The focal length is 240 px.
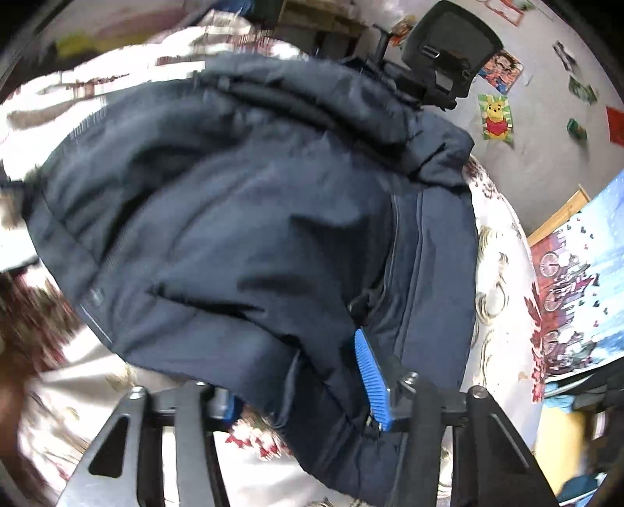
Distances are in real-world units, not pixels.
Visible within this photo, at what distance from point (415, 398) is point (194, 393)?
0.073 meters

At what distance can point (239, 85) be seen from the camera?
25.2 cm

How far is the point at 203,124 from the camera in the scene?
0.205m

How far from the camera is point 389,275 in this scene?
19.2 cm

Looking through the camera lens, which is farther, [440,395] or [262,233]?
[262,233]

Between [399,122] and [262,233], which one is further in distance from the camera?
[399,122]

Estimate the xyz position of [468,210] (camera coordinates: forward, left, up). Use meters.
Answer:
(0.250, -0.204, 0.078)

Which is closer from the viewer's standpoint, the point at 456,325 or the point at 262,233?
the point at 262,233

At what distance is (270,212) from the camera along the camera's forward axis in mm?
149

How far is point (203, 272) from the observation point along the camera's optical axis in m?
0.117

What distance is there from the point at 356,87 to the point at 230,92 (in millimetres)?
176

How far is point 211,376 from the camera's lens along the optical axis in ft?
0.266

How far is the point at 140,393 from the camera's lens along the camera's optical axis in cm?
6.2

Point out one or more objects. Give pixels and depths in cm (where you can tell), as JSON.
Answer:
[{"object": "printed cloth", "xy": [577, 296]}, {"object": "jacket", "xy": [242, 234], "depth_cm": 13.2}, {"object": "black office chair", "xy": [441, 51]}]

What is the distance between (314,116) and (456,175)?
21.2 centimetres

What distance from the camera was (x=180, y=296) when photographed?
0.375 feet

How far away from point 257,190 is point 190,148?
3.91 inches

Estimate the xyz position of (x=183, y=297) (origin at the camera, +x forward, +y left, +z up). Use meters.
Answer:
(0.114, 0.066, -0.014)
